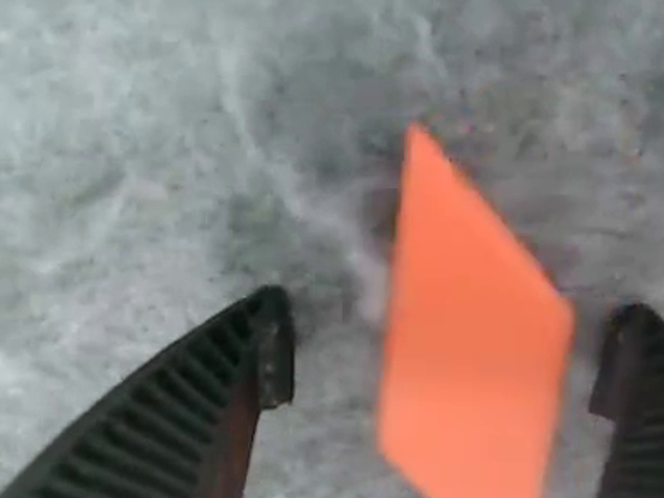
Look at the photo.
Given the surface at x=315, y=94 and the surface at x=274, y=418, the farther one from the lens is the surface at x=274, y=418.
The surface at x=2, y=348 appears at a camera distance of 4.8 inches.
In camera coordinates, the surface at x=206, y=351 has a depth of 4.1 inches.
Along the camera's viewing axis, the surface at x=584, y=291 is 4.5 inches out.
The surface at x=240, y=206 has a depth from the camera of 4.4 inches.
